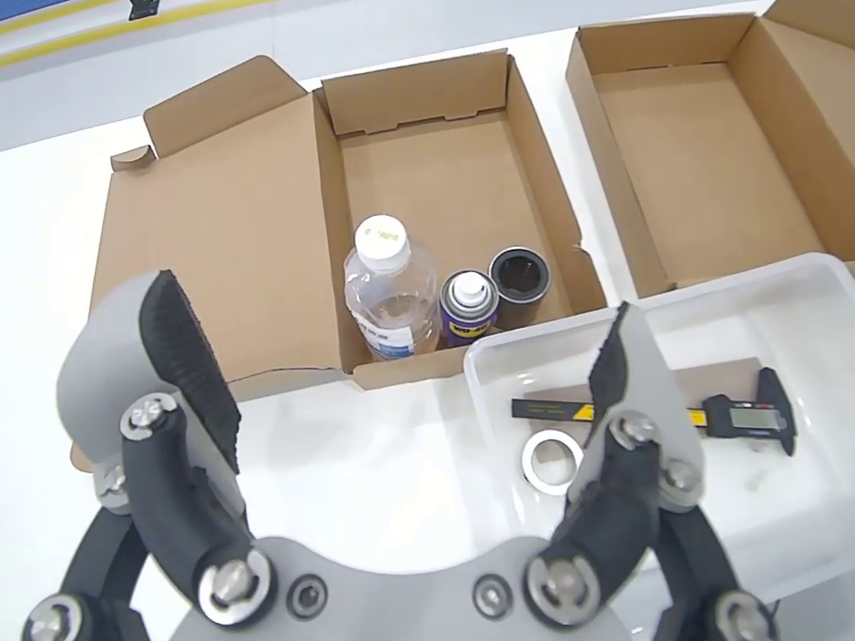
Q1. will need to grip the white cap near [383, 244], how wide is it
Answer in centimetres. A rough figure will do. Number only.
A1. 3

